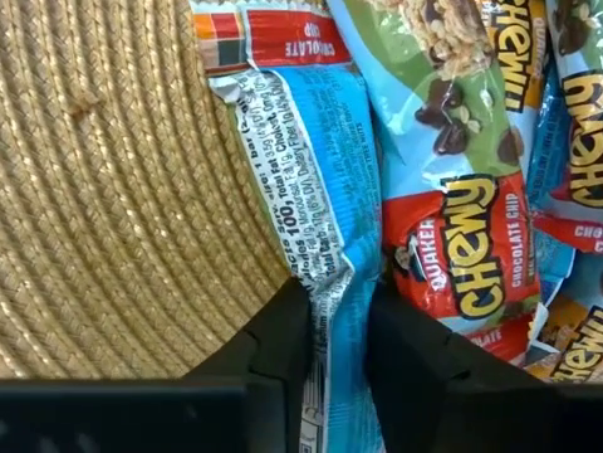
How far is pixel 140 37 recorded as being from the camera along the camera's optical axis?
0.301ft

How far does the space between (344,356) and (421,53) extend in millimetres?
68

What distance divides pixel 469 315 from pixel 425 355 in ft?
0.110

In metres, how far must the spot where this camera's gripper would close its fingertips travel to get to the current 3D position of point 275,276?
0.020

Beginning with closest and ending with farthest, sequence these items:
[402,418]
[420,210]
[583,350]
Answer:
[402,418] < [420,210] < [583,350]

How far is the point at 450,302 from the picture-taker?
9.2 centimetres

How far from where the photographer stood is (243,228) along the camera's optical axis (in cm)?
10.9

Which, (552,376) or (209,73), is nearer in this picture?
(209,73)

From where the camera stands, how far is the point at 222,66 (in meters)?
0.083

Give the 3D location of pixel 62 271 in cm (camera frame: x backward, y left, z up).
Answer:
(-9.3, 5.5, -1.0)

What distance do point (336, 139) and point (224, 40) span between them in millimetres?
30

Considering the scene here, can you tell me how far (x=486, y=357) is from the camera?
2.53 inches

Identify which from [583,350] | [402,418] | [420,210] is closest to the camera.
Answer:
[402,418]

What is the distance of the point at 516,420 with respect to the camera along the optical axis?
4.0cm

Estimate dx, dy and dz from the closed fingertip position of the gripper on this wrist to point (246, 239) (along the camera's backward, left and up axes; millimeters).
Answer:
(-1, 26, 17)

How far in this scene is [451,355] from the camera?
0.065 meters

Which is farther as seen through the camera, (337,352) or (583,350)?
(583,350)

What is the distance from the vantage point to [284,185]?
0.084 meters

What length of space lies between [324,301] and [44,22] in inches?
3.25

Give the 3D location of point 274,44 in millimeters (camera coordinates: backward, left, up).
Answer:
(-84, 6, 37)

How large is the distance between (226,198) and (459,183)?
0.057m

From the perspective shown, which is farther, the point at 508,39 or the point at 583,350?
the point at 583,350

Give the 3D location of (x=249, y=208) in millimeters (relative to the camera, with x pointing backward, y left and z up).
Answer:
(-109, 14, 5)

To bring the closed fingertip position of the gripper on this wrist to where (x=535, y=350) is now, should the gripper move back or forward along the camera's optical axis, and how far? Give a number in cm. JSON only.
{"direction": "forward", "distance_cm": 2.1}

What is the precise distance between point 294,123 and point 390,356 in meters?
0.049

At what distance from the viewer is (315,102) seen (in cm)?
8.3

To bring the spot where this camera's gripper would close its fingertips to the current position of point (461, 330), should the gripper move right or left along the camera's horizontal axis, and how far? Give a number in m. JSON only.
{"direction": "right", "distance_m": 0.026}
